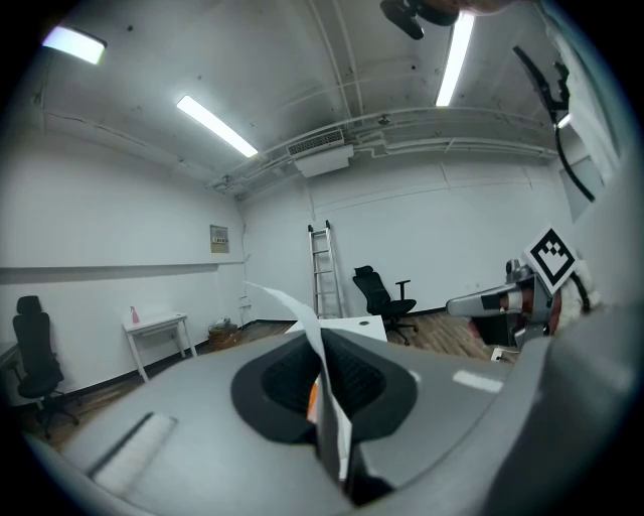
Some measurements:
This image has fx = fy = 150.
Prompt: Given 14 ft, is the ladder nearer the camera than that? (yes/no)
Response: Yes

Prompt: depth of the surface at 404,222
[feet] Roughly is fine.
Response: 7 ft

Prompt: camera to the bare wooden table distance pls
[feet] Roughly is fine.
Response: Not found

Prompt: For the log: distance between the surface at 229,212 and the surface at 278,279 (feet)? Roughly is fine.
Response: 6 ft

